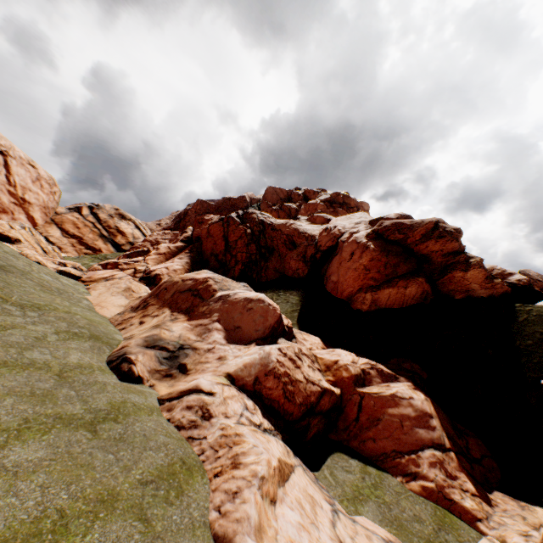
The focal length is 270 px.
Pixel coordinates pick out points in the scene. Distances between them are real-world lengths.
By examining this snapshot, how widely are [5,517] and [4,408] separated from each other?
337 centimetres

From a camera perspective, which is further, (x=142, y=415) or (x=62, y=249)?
(x=62, y=249)

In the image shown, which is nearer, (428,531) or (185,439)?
(185,439)

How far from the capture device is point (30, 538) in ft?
16.7

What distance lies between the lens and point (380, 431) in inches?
568

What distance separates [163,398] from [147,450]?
3377mm

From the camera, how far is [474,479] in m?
13.3

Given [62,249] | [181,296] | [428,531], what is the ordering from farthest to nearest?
[62,249] > [181,296] > [428,531]

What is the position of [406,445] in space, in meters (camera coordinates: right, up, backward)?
(6.93, -8.93, -13.90)

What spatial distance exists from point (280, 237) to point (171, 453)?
3407 centimetres

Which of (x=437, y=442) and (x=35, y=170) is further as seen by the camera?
(x=35, y=170)

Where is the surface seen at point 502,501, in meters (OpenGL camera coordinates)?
(10.77, -10.69, -12.65)

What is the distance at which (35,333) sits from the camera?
1177 cm

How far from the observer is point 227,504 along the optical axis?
702cm

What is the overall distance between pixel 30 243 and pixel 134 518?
3688 centimetres

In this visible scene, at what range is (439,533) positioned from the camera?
10.7m

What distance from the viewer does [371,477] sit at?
12.7 metres

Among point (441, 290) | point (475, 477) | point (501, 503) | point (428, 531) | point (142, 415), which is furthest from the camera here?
point (441, 290)

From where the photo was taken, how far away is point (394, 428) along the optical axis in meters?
14.5

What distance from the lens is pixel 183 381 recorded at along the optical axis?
1289 cm

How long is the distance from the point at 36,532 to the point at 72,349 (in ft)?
26.4

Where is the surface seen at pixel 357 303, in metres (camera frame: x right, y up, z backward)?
(8.47, -3.13, -26.72)

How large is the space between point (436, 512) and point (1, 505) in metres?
15.0
